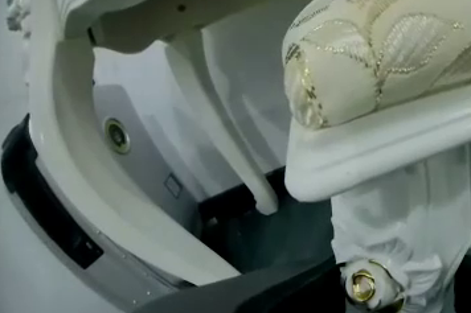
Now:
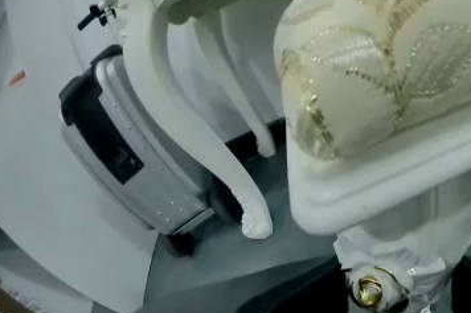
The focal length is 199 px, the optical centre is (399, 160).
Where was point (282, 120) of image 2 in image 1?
[285, 169]
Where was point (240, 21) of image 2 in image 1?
[231, 45]
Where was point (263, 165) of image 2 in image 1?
[264, 225]
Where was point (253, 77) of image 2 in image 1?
[247, 116]
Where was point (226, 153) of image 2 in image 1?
[201, 252]
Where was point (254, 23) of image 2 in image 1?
[247, 46]
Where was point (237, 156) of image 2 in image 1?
[231, 209]
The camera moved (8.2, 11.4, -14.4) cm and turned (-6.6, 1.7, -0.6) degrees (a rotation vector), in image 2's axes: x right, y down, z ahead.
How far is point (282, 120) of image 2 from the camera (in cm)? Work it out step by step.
Match in image 1: (285, 169)
Lens distortion: too large to triangulate
Depth ≈ 70.9 cm
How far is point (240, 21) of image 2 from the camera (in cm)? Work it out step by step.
Match in image 1: (231, 45)
Lens distortion: too large to triangulate
Depth ≈ 44.4 cm
